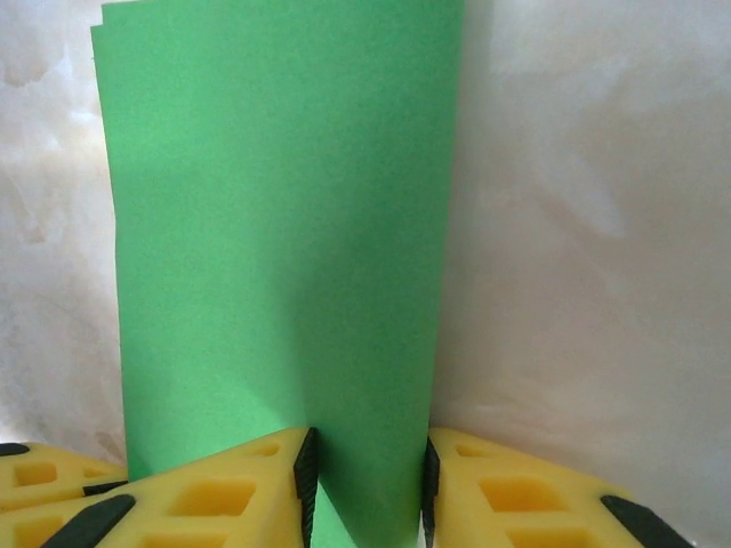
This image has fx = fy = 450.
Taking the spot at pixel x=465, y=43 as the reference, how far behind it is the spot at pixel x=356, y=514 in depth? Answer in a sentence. The difference in camera distance, the spot at pixel x=356, y=514 minus the spot at pixel x=465, y=43, is 2.4 cm.
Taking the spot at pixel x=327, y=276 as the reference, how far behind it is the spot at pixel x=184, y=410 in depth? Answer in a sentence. The difference in camera distance, the spot at pixel x=184, y=410 minus the spot at pixel x=327, y=276, is 3.1 cm.
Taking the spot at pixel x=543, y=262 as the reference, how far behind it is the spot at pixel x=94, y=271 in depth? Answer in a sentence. The difference in camera distance, the spot at pixel x=94, y=271 minus the spot at pixel x=543, y=262, is 5.3 cm.
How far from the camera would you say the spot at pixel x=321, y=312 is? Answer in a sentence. The distance from the camera to the spot at pixel x=321, y=312 comes out to 9.1 cm.
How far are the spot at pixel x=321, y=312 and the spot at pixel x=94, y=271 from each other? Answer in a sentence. Taking depth into account, the spot at pixel x=321, y=312 and the spot at pixel x=94, y=271 are 7.9 cm apart.
